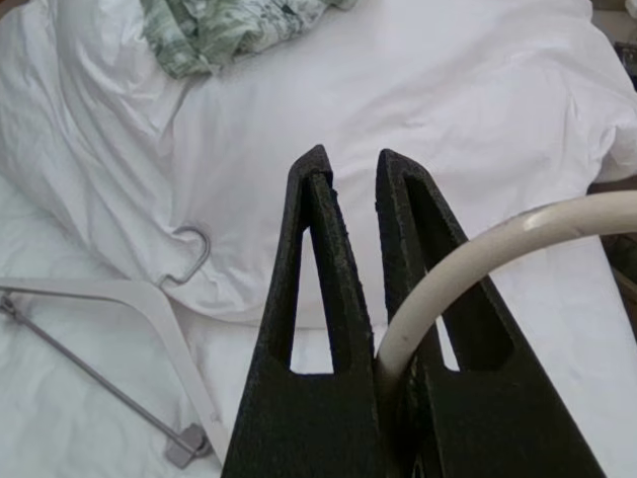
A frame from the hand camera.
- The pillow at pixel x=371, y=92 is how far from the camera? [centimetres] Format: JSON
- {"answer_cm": 85.3}
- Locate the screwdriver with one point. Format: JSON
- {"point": null}
